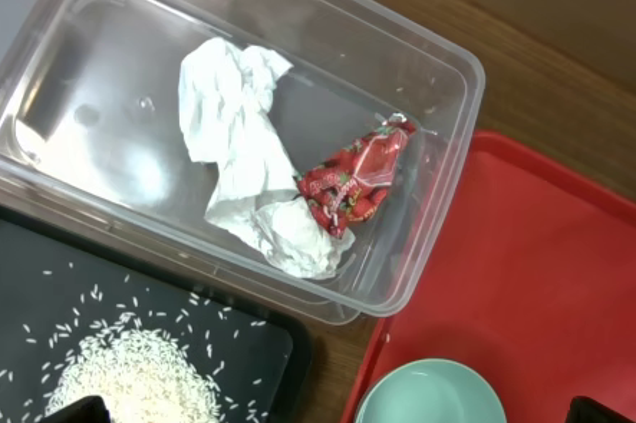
Q1. Moving the white tissue horizontally to reach the red tray at (562, 300): right or left?
A1. right

Q2. To bring the red wrapper to the red tray at (562, 300), should the robot move it toward the left or the right side of the image?
A2. right

Q3. To be placed on the red tray at (562, 300), does the red wrapper have to go down or up in the frame?
A3. down

Q4. To bring the white tissue over to the red tray at (562, 300), does the robot need to move it down or up in the image?
A4. down

Q5. In the robot's view, is the red wrapper narrower than 9 cm? True or false?
A5. true

